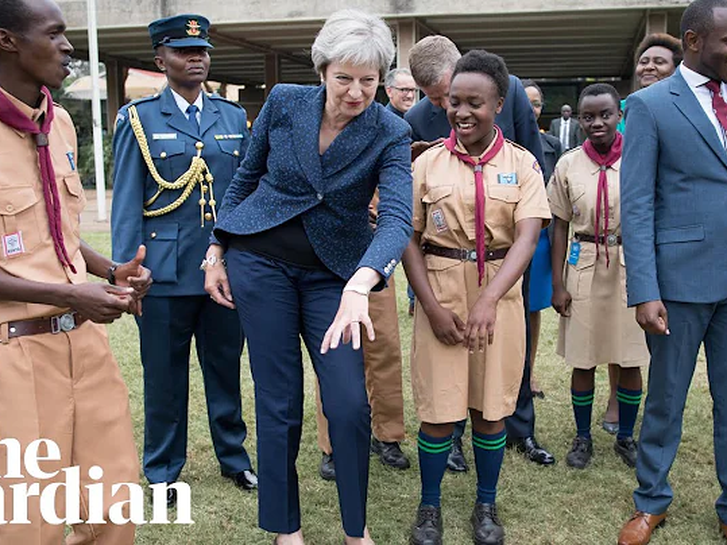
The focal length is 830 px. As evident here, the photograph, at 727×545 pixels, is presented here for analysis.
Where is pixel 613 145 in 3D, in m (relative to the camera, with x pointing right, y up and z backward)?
(1.33, 0.68, -4.48)

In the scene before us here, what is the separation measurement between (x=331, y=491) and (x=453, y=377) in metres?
1.04

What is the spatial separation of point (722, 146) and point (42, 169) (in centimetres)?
255

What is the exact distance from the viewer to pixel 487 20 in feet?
58.1

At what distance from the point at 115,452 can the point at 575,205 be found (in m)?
2.83

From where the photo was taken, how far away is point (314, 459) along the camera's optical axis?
447 cm

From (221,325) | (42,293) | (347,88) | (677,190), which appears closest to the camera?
(42,293)

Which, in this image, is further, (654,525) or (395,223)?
(654,525)

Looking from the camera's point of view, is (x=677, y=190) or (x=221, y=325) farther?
(x=221, y=325)

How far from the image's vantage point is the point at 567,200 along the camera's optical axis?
4.55 m

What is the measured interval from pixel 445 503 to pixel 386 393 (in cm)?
68

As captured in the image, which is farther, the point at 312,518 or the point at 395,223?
the point at 312,518

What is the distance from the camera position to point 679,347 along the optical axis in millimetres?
3465

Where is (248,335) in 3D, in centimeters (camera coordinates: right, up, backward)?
(-43, -24, -314)

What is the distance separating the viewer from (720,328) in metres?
3.48

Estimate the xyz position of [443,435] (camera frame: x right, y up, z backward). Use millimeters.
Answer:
(337, -690, -3542)

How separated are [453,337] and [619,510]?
4.12 ft

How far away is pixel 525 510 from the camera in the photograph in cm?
388

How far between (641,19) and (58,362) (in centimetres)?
1736

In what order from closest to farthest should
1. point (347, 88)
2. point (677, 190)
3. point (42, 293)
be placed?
1. point (42, 293)
2. point (347, 88)
3. point (677, 190)

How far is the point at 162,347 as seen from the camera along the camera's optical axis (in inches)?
154

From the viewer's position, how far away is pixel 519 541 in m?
3.59

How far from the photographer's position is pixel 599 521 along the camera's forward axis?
3.76m
